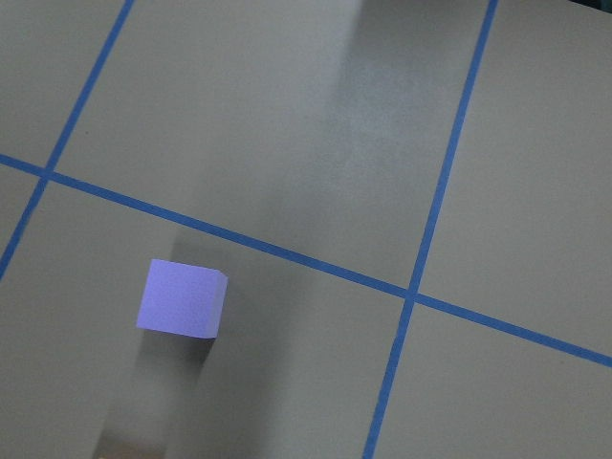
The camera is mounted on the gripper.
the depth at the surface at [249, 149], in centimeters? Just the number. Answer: 48.3
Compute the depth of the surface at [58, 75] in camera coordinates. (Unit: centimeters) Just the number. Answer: 49.1
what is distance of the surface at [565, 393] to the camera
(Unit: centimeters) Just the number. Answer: 44.3
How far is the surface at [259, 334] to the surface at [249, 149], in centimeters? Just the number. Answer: 19.7
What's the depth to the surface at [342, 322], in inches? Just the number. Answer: 17.7
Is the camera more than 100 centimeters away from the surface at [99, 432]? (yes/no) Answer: no
